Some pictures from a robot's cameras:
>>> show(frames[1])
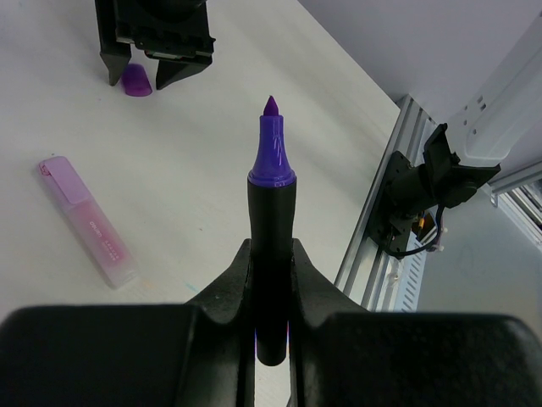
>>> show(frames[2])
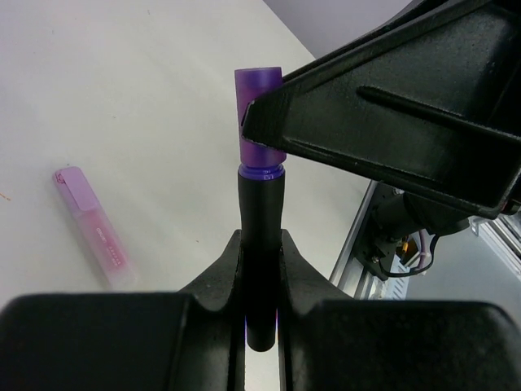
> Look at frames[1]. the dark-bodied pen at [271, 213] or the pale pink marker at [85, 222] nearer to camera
The dark-bodied pen, it seems.
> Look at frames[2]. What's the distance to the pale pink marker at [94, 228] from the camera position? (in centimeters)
Maybe 26.7 cm.
